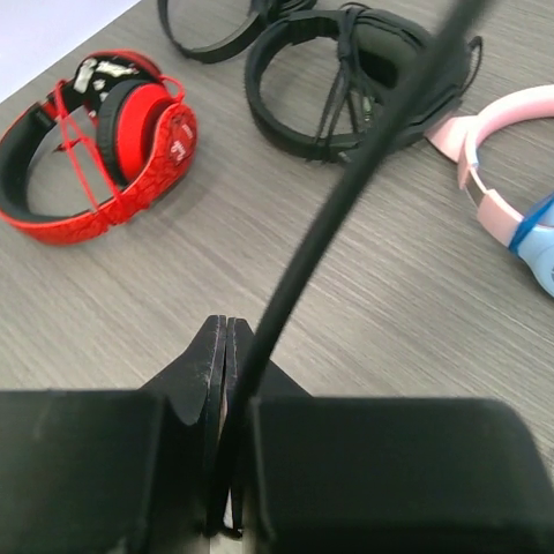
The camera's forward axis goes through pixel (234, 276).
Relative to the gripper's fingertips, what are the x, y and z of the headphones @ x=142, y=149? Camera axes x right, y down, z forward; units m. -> [-0.069, -0.117, 0.203]
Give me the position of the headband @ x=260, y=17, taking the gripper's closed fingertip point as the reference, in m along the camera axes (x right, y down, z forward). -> [0.028, -0.274, 0.295]
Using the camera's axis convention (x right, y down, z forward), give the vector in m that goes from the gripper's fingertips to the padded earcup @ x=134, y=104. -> [-0.075, -0.151, 0.198]
